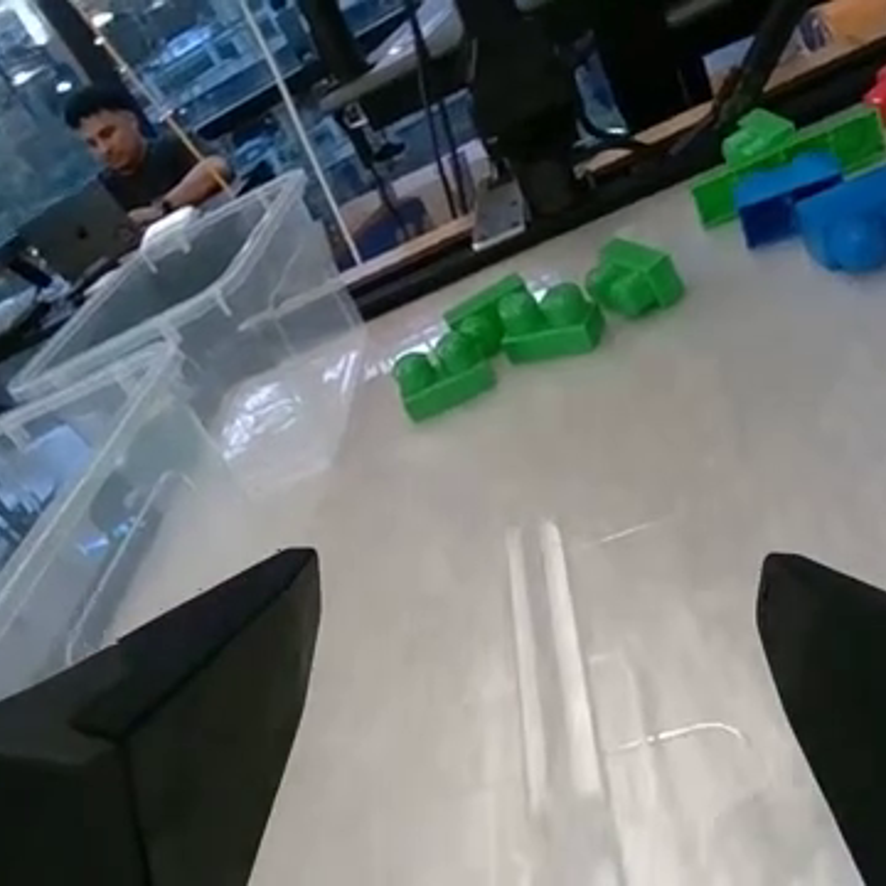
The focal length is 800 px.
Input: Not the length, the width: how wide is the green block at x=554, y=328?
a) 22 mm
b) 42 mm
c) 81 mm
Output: b)
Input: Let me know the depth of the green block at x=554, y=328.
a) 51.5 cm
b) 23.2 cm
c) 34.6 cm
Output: a)
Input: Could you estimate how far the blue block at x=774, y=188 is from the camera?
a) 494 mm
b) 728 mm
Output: a)
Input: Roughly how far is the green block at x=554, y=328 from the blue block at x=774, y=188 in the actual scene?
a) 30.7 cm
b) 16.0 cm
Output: b)
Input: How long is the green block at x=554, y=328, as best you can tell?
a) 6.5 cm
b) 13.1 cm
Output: a)
